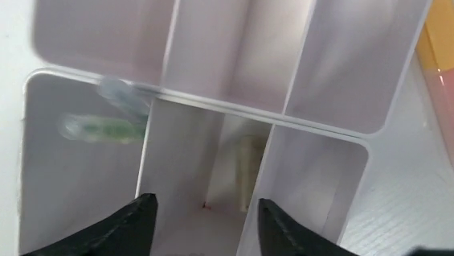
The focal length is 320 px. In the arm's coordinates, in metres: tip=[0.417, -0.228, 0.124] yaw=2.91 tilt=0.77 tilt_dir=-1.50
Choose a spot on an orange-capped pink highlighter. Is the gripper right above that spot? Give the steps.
Orange-capped pink highlighter: pixel (441, 49)
Going straight down, the gripper lands at: (244, 172)
Gap right in the picture ≈ 0.118 m
Gap up in the picture ≈ 0.081 m
Picture right, in the arm's axes = (cos(yaw), sin(yaw)) = (cos(2.91), sin(2.91)) = (-0.973, 0.230)
Picture up, in the arm's axes = (-sin(yaw), cos(yaw)) = (-0.230, -0.973)
Move = gap right × picture right + gap up × picture up = 0.118 × (-0.973, 0.230) + 0.081 × (-0.230, -0.973) = (-0.133, -0.052) m
New position = tip + move = (0.417, -0.228) + (-0.133, -0.052) = (0.284, -0.280) m
Distance to move = √((-0.133)² + (-0.052)²) = 0.143 m
Lined up (within 0.02 m)? 0.143 ≥ 0.02, so no
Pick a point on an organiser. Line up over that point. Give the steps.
Organiser: pixel (276, 33)
Going straight down, the gripper lands at: (244, 172)
Gap right in the picture ≈ 0.020 m
Gap up in the picture ≈ 0.099 m
Picture right, in the arm's axes = (cos(yaw), sin(yaw)) = (cos(2.91), sin(2.91)) = (-0.973, 0.230)
Picture up, in the arm's axes = (-sin(yaw), cos(yaw)) = (-0.230, -0.973)
Move = gap right × picture right + gap up × picture up = 0.020 × (-0.973, 0.230) + 0.099 × (-0.230, -0.973) = (-0.042, -0.092) m
New position = tip + move = (0.417, -0.228) + (-0.042, -0.092) = (0.375, -0.320) m
Distance to move = √((-0.042)² + (-0.092)²) = 0.101 m
Lined up already (within 0.02 m)? 0.101 ≥ 0.02, so no
